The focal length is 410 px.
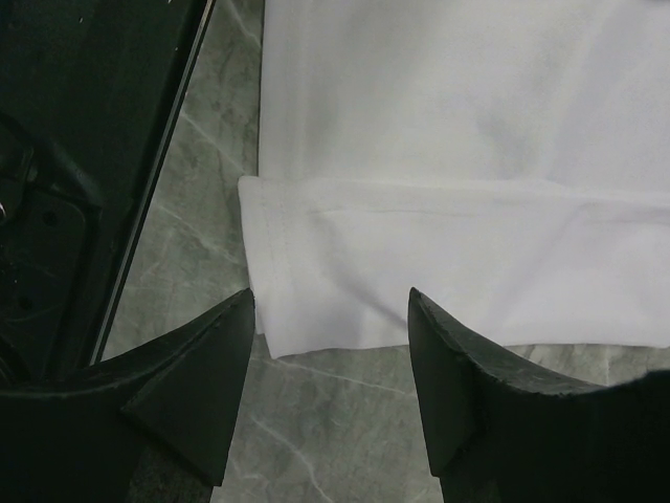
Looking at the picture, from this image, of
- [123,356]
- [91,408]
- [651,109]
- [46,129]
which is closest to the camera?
[91,408]

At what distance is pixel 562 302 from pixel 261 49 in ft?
0.62

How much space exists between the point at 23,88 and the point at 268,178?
10.5 cm

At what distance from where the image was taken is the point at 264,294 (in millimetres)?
197

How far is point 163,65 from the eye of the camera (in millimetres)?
171

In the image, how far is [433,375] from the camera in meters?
0.10

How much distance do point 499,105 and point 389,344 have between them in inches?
4.93

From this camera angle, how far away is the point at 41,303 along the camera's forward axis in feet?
0.60

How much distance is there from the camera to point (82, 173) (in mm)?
177

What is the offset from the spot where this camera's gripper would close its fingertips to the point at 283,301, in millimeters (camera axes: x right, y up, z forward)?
(-24, -6, 49)

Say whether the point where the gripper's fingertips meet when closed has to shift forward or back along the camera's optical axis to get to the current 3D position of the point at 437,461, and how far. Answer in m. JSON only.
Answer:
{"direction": "back", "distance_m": 0.050}

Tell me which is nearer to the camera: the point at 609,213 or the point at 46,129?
the point at 46,129

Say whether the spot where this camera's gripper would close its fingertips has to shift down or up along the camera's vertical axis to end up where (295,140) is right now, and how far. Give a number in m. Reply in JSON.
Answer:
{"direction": "up", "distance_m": 0.067}

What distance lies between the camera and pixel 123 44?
0.17 meters

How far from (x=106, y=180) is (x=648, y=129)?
25.2cm

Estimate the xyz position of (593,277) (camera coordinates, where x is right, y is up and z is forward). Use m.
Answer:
(0.128, -0.014, 0.210)

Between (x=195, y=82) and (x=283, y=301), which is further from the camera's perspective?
(x=283, y=301)

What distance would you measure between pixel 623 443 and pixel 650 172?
8.38 inches

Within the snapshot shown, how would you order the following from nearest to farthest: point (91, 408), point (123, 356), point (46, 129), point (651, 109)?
point (91, 408)
point (123, 356)
point (46, 129)
point (651, 109)

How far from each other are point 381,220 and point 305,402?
10.1 cm

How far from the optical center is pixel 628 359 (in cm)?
22.2

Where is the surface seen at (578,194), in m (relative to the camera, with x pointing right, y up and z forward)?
(0.115, 0.027, 0.200)

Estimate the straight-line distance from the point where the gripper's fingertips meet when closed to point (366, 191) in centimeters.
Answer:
6.4

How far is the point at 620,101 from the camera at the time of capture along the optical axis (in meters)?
0.19

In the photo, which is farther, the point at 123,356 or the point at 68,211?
the point at 68,211

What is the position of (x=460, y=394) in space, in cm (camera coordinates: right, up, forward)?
(2.3, -2.8, 7.9)

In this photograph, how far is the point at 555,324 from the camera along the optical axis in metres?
0.21
